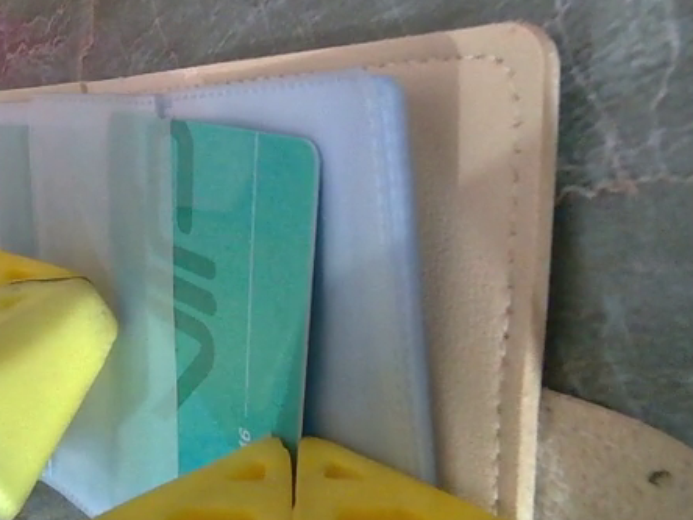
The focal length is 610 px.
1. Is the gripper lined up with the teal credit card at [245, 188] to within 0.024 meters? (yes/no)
No.
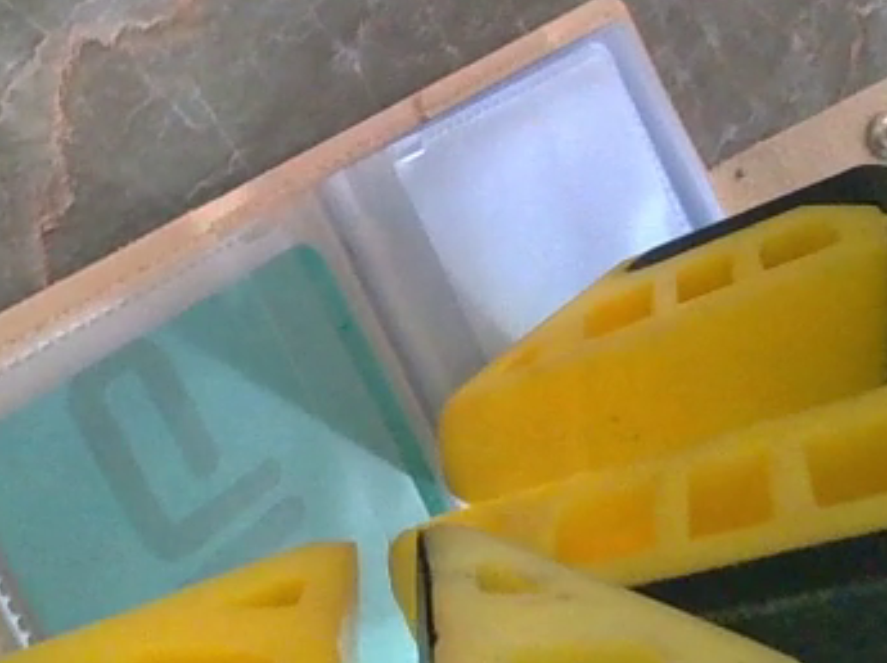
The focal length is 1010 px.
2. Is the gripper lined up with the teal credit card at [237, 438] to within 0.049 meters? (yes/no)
Yes.
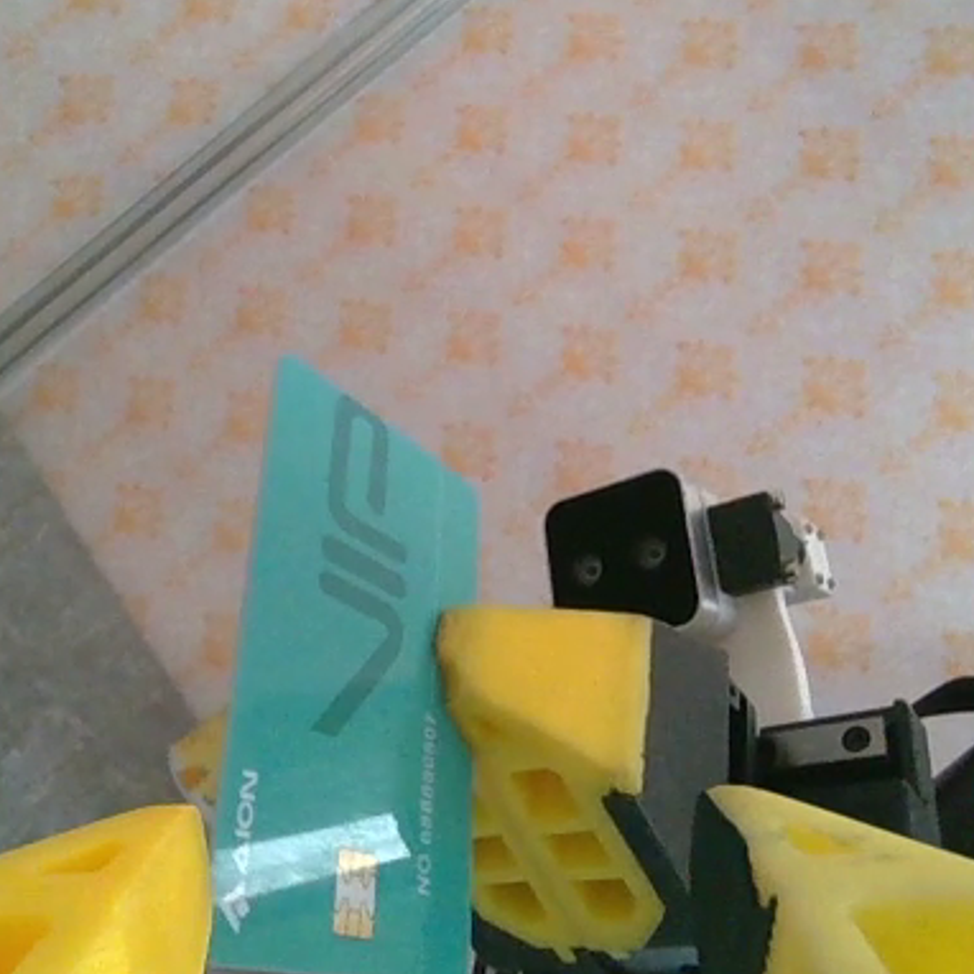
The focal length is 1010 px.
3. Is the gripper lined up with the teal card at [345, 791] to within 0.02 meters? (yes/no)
No.
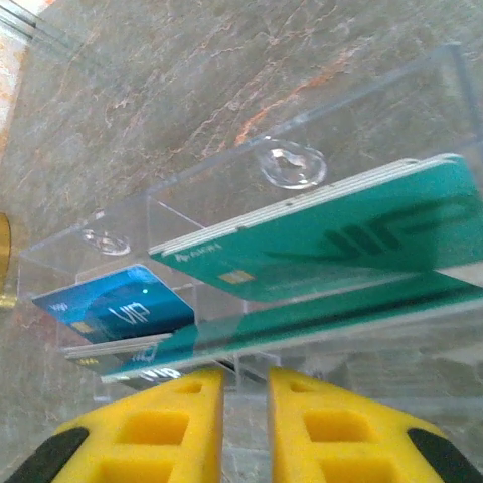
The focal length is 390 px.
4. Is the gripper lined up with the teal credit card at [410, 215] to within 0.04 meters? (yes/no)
No.
